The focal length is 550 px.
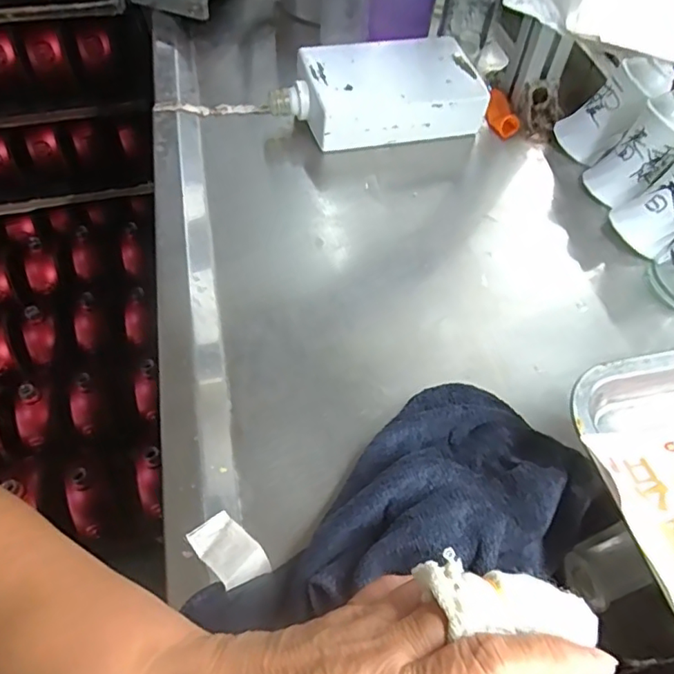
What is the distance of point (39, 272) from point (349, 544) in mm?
944

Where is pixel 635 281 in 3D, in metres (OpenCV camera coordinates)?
(0.268, -0.050, 0.495)

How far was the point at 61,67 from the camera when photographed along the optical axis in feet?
2.899

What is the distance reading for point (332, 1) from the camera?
2.042ft

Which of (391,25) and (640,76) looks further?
(391,25)

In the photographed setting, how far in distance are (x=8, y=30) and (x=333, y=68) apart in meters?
0.589

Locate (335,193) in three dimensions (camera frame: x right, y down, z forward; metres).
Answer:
(-0.002, -0.160, 0.616)

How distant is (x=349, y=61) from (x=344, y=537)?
0.460 meters

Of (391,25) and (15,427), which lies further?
(15,427)

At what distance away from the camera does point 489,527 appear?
0.952ft

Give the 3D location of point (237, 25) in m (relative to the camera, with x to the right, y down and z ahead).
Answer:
(-0.119, -0.372, 0.660)

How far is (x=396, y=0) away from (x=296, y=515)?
0.576 metres

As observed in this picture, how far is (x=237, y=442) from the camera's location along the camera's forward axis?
357 mm

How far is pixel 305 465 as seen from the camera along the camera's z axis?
1.165 ft

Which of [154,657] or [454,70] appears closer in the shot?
[154,657]

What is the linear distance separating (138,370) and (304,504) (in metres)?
0.627

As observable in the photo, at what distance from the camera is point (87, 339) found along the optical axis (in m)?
0.970

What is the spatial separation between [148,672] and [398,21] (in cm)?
67.9

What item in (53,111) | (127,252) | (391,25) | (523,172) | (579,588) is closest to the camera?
(579,588)

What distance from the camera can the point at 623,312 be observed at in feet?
1.681

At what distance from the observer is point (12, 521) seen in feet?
0.817

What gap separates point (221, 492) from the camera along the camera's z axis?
333 mm

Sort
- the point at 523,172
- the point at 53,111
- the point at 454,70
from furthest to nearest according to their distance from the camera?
the point at 53,111 → the point at 523,172 → the point at 454,70
